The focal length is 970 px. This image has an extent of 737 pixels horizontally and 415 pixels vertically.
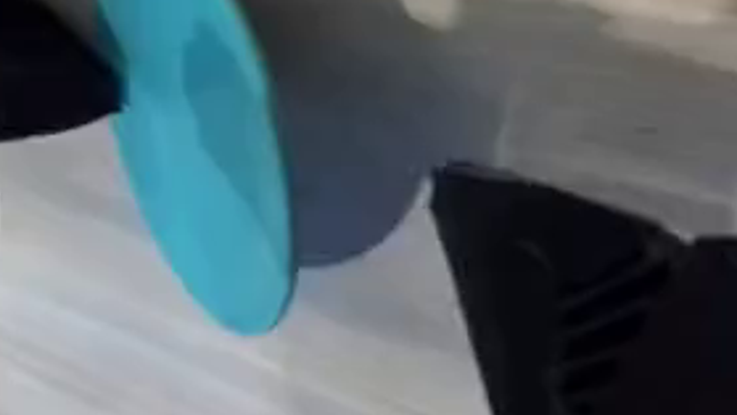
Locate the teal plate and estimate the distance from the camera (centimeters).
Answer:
[194,162], 25.1 centimeters

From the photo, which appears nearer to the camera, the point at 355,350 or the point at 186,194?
the point at 186,194

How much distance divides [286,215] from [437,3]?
65 millimetres

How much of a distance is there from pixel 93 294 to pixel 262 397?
7.5 cm

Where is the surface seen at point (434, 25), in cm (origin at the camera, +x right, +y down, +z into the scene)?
(1.5, -4.4, 23.5)

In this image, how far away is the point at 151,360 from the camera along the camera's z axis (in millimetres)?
349

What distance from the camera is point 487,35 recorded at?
230mm

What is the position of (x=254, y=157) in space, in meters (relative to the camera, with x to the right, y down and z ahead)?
(-0.025, -0.011, 0.214)

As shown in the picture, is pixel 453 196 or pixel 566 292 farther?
pixel 453 196

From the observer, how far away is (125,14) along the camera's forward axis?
10.28 inches

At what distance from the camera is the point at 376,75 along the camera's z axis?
24.9 cm

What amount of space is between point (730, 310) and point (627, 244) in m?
0.022

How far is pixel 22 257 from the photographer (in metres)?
0.360

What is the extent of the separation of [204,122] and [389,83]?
0.048 metres

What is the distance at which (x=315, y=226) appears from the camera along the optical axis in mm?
281

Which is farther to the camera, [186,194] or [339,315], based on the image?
[339,315]

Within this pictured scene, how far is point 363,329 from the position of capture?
0.292m

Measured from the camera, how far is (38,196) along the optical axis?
0.338m
